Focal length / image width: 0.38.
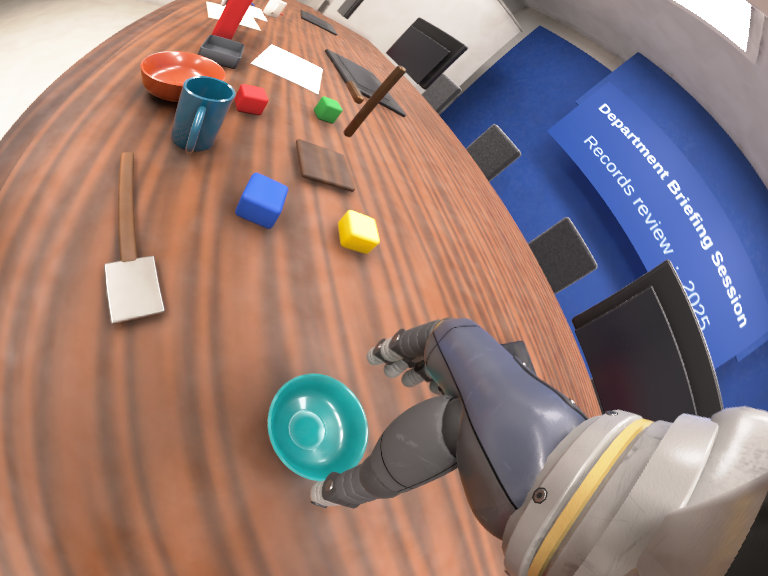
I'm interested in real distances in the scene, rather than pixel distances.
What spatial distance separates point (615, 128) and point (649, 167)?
22.64 inches

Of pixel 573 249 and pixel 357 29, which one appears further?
pixel 357 29

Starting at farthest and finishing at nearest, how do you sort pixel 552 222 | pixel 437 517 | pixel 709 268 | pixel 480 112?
1. pixel 480 112
2. pixel 552 222
3. pixel 709 268
4. pixel 437 517

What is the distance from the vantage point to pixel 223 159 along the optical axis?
0.323 meters

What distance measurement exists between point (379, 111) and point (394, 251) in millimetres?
653

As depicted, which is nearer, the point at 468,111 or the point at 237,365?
the point at 237,365

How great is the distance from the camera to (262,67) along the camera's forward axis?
52.2 centimetres

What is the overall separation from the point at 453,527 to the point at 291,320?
1.024 feet

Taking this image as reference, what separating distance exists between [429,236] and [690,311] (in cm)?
54.0

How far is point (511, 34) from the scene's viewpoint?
2.392 meters

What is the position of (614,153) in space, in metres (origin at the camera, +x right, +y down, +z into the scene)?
(2.392, -1.396, 2.108)

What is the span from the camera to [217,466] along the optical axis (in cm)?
16.8

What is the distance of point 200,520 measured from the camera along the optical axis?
0.134m

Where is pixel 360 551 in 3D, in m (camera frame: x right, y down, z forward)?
(-0.022, 0.244, 0.190)

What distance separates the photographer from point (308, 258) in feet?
1.113

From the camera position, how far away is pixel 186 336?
204 mm

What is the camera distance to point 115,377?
0.146 m

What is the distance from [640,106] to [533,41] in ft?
7.473

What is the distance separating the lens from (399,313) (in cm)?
39.5

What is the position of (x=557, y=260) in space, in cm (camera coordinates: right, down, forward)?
(123.0, -19.5, 179.8)

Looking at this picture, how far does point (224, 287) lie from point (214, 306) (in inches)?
0.93

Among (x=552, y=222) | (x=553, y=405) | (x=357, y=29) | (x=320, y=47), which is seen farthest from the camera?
(x=552, y=222)
